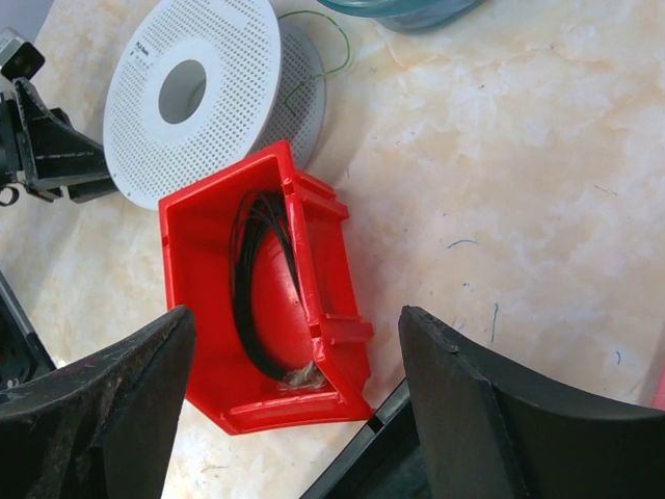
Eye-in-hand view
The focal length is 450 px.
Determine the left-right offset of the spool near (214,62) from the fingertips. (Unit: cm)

left: 7.0 centimeters

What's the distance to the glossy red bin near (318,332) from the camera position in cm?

25.5 centimeters

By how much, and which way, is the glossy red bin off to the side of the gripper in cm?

right: 0.8 centimeters

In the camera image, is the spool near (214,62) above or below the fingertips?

above

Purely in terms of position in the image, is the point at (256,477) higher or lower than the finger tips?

lower

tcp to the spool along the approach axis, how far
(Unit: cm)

25.6 centimeters

